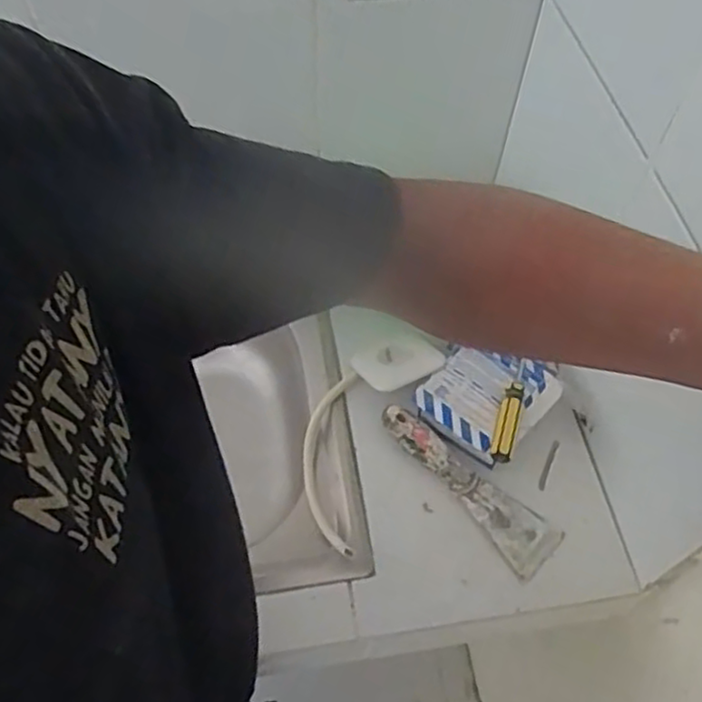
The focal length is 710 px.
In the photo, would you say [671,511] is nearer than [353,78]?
Yes

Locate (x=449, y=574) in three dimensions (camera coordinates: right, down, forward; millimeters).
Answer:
(89, 202, 643)

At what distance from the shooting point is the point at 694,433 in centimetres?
68.2

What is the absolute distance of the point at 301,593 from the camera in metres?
0.632

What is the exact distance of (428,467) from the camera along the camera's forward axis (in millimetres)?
690

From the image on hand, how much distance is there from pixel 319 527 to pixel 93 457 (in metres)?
0.431

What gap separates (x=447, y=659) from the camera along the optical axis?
1.345 metres

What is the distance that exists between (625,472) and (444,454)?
18.3 centimetres

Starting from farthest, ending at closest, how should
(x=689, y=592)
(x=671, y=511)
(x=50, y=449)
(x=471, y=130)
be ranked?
(x=471, y=130) → (x=671, y=511) → (x=689, y=592) → (x=50, y=449)

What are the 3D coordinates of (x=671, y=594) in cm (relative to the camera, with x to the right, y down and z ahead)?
(28.3, 21.5, 62.6)

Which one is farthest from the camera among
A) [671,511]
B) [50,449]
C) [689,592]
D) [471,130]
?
[471,130]

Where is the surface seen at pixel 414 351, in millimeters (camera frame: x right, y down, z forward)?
(67, 0, 749)

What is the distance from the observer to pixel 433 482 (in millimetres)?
686

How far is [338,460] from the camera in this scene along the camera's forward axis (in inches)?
27.43

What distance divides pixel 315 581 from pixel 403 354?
9.79 inches

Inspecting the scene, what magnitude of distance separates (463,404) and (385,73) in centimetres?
35.4

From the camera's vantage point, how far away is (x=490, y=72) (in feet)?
2.300

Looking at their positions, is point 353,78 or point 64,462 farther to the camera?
point 353,78

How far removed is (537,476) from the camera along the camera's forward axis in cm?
70.0

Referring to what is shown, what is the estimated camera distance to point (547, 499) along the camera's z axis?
2.263ft

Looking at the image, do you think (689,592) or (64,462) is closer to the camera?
(64,462)

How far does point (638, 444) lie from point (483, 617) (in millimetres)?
232

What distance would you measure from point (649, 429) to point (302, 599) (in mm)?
373
